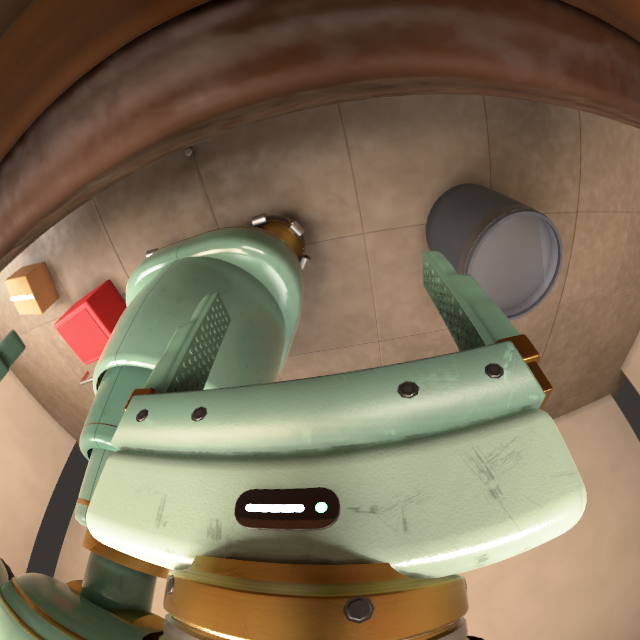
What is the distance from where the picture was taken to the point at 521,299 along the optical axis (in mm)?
611

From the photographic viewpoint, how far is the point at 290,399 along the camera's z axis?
6.4cm

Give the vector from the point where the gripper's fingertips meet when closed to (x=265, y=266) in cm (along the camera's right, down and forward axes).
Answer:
(-10.8, -8.8, 40.2)

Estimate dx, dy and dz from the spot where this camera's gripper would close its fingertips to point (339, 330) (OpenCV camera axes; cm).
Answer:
(6.6, 5.3, 82.3)

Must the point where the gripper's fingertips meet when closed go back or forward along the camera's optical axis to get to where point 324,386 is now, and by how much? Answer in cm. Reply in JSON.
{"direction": "back", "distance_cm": 8.7}

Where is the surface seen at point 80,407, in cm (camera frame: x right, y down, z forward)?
(-159.1, 58.1, 138.0)

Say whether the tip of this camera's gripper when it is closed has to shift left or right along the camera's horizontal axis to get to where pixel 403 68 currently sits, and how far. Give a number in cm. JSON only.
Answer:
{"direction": "right", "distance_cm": 3.3}

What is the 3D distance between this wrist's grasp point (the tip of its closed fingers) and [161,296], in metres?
0.377

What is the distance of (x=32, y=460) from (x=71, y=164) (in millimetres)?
2645

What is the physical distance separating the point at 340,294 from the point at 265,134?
519 millimetres

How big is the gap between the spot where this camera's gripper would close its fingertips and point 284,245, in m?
0.475

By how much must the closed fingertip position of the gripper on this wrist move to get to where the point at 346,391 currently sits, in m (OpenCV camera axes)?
(0.006, 0.033, -0.090)

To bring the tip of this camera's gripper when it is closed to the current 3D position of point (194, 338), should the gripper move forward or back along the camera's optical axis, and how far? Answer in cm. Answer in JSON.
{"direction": "back", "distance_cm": 3.0}

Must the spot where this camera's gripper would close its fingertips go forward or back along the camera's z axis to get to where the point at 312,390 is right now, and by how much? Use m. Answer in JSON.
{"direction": "back", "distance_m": 0.087}

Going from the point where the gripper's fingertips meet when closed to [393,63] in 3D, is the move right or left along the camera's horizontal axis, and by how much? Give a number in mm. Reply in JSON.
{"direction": "right", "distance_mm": 28}

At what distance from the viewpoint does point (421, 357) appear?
105.1 centimetres

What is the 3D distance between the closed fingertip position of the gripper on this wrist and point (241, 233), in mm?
456

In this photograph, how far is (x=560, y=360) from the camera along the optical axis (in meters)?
1.089

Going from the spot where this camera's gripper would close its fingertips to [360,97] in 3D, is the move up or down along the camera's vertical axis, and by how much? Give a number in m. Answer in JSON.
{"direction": "up", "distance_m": 0.114}

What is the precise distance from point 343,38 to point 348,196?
0.682m
